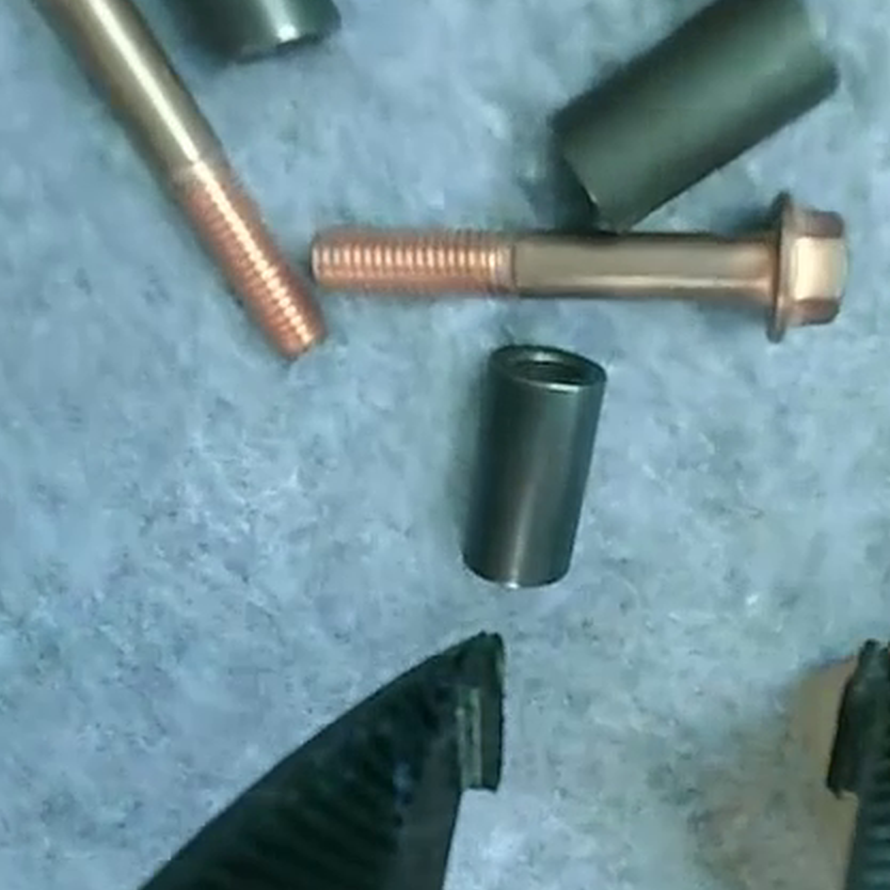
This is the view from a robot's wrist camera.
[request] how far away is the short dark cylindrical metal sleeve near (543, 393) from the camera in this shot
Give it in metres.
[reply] 0.136 metres from the camera.
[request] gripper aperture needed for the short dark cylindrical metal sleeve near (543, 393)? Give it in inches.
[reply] I'd put it at 0.7 inches.
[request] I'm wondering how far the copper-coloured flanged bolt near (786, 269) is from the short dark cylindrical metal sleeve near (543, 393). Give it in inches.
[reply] Close to 1.5 inches.
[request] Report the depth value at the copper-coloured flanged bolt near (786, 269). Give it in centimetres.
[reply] 12.9 centimetres.
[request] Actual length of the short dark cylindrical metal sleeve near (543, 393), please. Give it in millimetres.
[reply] 37 millimetres or so.
